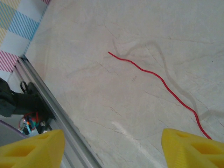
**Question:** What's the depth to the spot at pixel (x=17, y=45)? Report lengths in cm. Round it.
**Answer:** 59

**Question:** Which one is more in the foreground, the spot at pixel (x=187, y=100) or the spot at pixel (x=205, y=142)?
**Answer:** spot at pixel (x=205, y=142)

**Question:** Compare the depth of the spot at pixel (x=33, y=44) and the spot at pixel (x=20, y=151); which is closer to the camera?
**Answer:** spot at pixel (x=20, y=151)

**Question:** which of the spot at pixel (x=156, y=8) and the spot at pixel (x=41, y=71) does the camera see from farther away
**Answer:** spot at pixel (x=41, y=71)

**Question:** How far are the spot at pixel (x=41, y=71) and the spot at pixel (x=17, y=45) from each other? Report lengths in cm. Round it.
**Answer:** 25

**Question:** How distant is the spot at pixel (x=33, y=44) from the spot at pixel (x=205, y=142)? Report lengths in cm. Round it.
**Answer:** 63

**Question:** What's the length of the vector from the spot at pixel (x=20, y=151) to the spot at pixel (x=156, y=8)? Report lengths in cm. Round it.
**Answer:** 29

